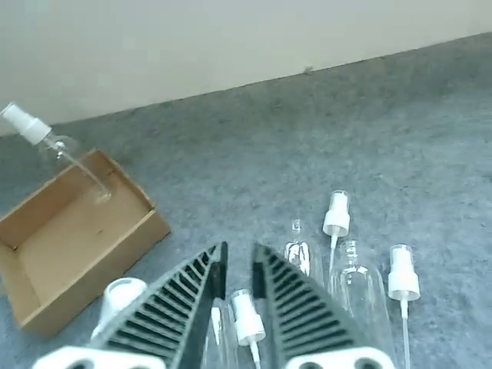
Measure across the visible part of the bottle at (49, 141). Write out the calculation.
Real size ≈ 14.6 cm
Opposite edges: (8, 105), (110, 196)
Size in pixels = √((110 - 8)² + (196 - 105)²) = 137 px
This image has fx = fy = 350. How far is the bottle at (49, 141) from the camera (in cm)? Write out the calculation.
Depth = focal length × real size / size in pixels = 350 × 14.6 / 137 = 37.3 cm
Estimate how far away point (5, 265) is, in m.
0.367
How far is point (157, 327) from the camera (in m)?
0.087
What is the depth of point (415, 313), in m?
0.271
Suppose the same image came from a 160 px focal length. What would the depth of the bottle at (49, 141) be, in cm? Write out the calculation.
Depth = focal length × real size / size in pixels = 160 × 14.6 / 137 = 17.1 cm
